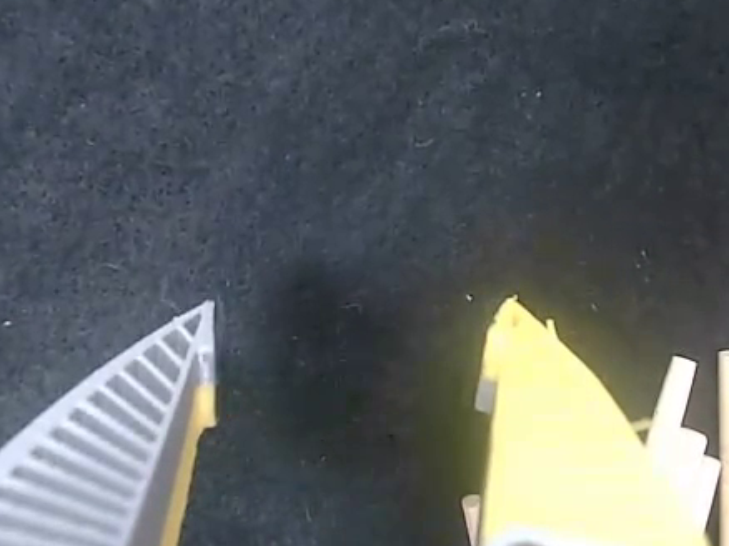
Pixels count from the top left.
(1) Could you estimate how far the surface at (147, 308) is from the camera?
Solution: 5.5 inches
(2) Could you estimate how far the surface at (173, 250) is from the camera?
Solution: 5.5 inches
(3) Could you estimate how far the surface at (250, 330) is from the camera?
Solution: 5.7 inches
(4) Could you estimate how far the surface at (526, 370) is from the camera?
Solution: 4.5 inches
